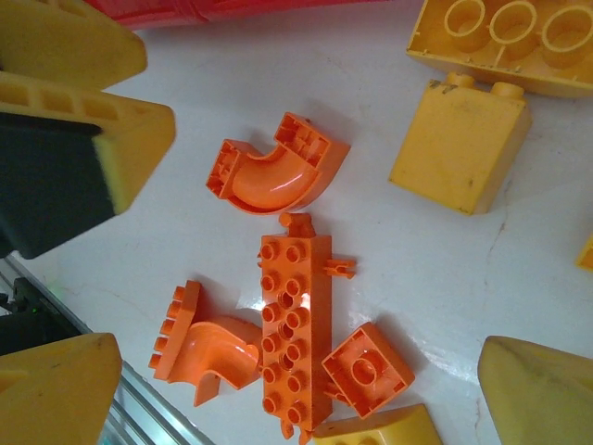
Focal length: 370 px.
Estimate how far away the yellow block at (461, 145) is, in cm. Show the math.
Real span ~ 3.7 cm
Opposite edges: (438, 201), (484, 92)
Span in the image = sqrt((484 - 438)**2 + (201 - 92)**2) = 118 px
Depth = focal length * real span / span in the image = 370 * 3.7 / 118 = 11.6 cm
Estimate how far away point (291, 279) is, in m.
0.175
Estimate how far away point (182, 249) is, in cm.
26.4
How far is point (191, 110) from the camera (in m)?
0.252
